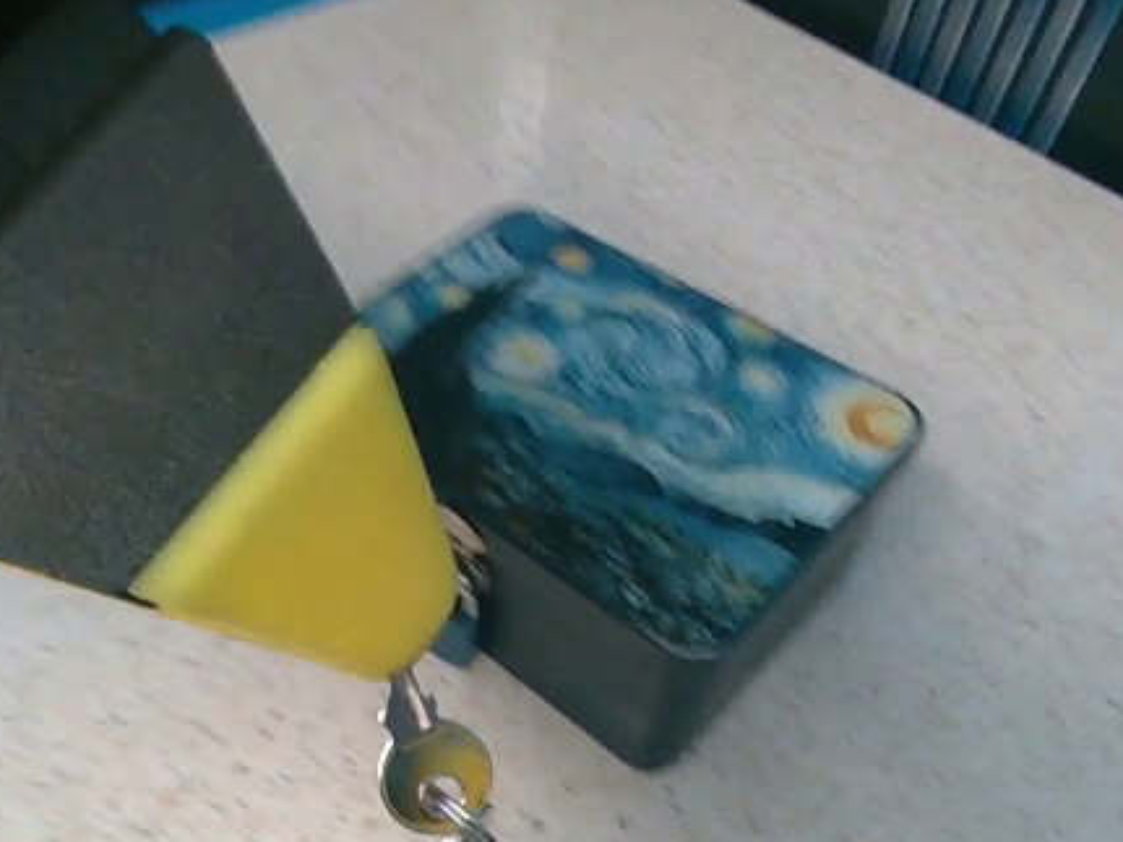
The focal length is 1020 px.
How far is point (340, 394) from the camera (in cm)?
9.9
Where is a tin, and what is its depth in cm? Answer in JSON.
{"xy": [681, 454], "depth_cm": 30.8}
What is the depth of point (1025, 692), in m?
0.342
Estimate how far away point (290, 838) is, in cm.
31.7
